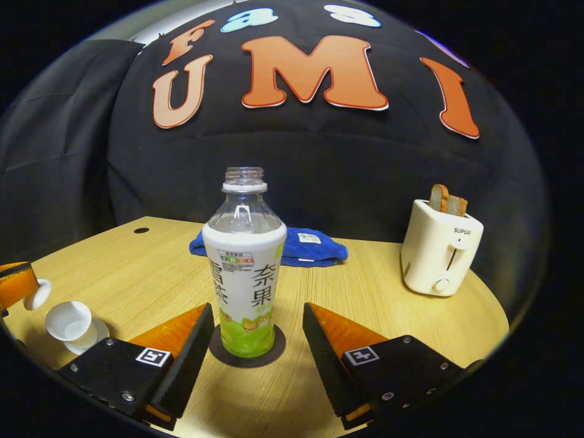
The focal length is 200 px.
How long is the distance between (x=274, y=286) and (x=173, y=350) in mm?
94

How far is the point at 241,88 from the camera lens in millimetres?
424

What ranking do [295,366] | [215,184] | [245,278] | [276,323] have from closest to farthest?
[245,278], [295,366], [276,323], [215,184]

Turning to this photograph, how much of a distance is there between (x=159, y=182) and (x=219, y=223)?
654mm

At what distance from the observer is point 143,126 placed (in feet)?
1.639

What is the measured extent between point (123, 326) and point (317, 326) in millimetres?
268

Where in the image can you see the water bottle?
[245,267]

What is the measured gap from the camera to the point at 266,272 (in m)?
0.126

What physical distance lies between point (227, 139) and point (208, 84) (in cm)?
24.0

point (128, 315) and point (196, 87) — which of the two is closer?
point (128, 315)

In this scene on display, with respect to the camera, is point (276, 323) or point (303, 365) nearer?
point (303, 365)

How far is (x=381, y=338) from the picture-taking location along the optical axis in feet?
0.279

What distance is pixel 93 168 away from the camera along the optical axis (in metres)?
0.506

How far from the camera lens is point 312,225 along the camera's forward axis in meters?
0.544

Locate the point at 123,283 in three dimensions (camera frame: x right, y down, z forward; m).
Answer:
(-0.317, 0.144, 0.249)

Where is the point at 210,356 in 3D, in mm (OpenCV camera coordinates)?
(-87, 188, 162)

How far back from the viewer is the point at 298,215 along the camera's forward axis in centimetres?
54.0

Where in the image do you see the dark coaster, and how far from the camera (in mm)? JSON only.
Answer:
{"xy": [274, 353], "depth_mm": 183}

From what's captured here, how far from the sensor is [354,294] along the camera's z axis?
31.1cm
